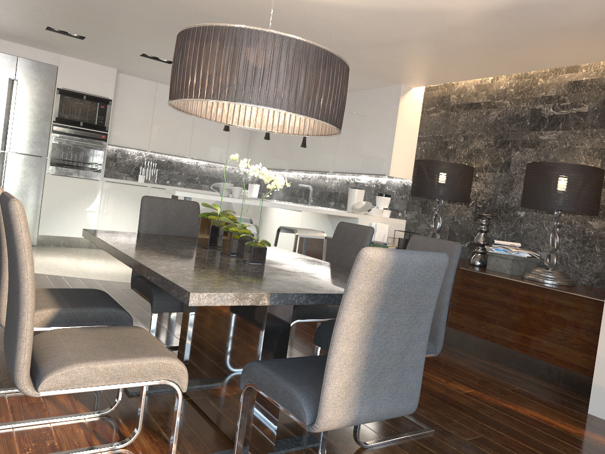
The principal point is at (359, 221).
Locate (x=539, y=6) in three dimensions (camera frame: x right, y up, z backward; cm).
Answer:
(115, 137, -332)

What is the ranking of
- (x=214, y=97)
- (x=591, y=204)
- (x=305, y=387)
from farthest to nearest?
(x=591, y=204) > (x=214, y=97) > (x=305, y=387)

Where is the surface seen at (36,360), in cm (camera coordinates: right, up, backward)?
(-103, -44, -165)

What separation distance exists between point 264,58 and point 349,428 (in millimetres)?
1749

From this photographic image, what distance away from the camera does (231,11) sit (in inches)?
166

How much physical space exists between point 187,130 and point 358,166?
10.7 ft

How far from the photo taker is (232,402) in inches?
88.0

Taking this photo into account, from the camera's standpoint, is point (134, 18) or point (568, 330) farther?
point (134, 18)

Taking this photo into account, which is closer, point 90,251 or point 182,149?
point 90,251

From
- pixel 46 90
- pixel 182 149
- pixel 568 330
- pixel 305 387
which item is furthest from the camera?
pixel 182 149

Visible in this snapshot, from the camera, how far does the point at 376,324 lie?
5.08 ft

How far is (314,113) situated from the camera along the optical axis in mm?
2183

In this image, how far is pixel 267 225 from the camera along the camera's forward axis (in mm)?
7203

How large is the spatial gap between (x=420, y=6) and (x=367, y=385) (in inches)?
112

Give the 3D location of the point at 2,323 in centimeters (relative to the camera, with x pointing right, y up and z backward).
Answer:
(-140, -40, -204)

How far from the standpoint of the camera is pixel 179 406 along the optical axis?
178 centimetres

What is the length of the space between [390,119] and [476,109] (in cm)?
101

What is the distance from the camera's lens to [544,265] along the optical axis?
14.0 ft

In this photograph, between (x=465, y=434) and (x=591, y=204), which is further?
(x=591, y=204)

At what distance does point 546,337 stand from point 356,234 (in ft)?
5.44

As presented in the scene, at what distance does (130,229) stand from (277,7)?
470 cm

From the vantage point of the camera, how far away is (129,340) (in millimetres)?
1847

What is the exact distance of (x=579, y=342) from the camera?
11.7ft
